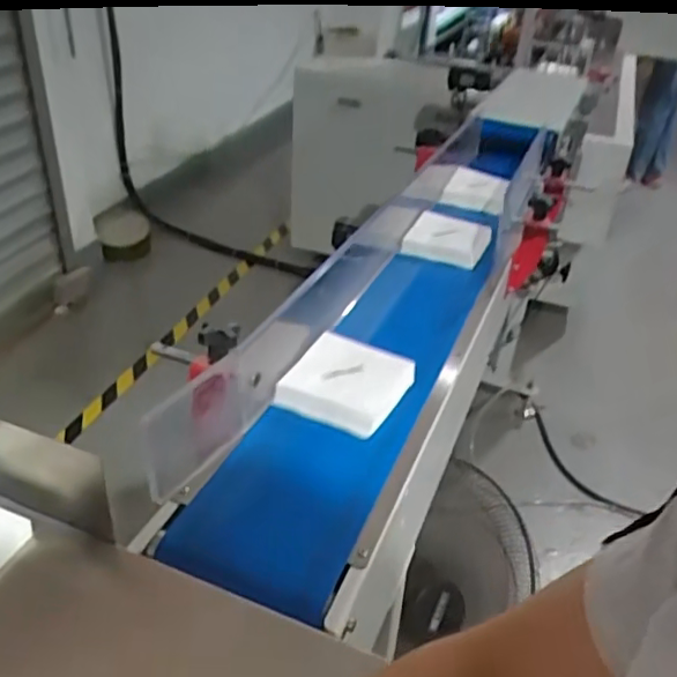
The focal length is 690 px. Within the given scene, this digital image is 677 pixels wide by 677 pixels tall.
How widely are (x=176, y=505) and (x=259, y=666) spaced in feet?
0.55

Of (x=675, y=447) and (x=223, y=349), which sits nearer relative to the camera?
(x=223, y=349)

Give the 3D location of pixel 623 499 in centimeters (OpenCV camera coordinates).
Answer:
(74.9, 42.4, 181.4)

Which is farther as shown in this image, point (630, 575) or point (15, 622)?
point (15, 622)

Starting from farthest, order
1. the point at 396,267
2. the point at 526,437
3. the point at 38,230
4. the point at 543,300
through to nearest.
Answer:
the point at 543,300 > the point at 38,230 > the point at 526,437 > the point at 396,267

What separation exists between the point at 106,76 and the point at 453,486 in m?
2.08

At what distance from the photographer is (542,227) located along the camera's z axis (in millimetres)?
1085

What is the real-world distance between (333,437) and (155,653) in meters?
0.27

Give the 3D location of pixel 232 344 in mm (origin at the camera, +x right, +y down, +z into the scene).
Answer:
(-109, 7, 709)

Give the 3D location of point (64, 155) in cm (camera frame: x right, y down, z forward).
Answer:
(-92.2, -61.5, 231.7)

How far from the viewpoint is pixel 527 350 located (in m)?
2.30

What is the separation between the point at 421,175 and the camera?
1.20 metres

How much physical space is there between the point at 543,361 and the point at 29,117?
1.81 m

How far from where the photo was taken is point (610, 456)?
1.92 metres

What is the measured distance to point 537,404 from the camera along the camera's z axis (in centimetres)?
207.3

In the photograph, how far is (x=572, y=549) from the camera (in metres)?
1.72

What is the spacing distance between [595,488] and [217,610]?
5.030 ft

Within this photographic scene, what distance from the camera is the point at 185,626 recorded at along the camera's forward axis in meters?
0.53

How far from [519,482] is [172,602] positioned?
1.42 m

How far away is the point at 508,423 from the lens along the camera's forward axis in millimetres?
2079

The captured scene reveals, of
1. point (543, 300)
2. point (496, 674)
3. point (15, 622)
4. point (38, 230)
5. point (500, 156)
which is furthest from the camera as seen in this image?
point (543, 300)

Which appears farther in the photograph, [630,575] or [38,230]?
[38,230]

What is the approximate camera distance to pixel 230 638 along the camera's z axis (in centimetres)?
52.8
